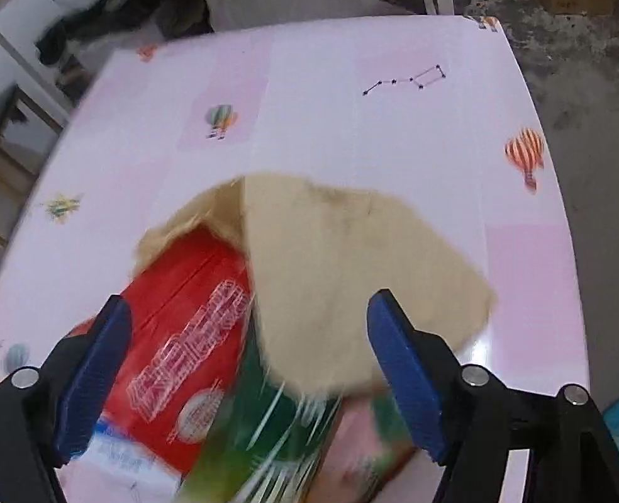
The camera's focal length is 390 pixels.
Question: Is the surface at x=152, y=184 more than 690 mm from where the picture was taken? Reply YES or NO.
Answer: NO

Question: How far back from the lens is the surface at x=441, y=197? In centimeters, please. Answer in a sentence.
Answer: The camera is separated from the surface at x=441, y=197 by 26.3 cm.

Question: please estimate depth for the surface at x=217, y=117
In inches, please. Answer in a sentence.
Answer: The distance from the camera to the surface at x=217, y=117 is 14.9 in.

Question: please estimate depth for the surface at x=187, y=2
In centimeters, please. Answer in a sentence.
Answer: The distance between the lens and the surface at x=187, y=2 is 86.3 cm.

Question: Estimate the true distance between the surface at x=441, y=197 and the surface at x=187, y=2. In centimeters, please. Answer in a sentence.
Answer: A straight line from the surface at x=441, y=197 to the surface at x=187, y=2 would be 97.4 cm long.

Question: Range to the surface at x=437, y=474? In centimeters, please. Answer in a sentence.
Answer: Seen from the camera, the surface at x=437, y=474 lies at a depth of 18.7 cm.

